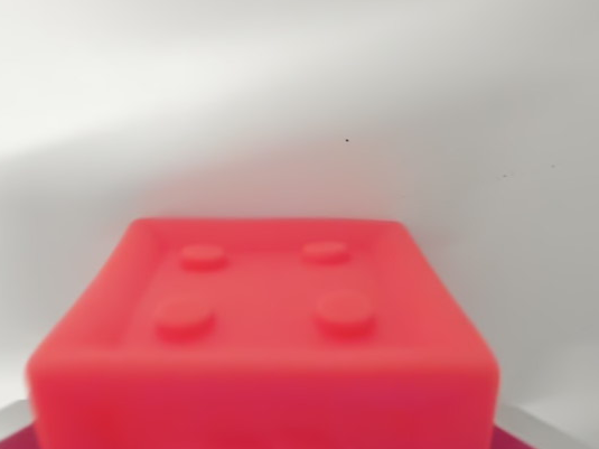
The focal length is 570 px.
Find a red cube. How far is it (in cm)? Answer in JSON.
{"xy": [269, 352], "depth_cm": 7.0}
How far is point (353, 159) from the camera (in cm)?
11.0
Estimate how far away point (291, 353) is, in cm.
7.0
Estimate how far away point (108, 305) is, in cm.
8.0
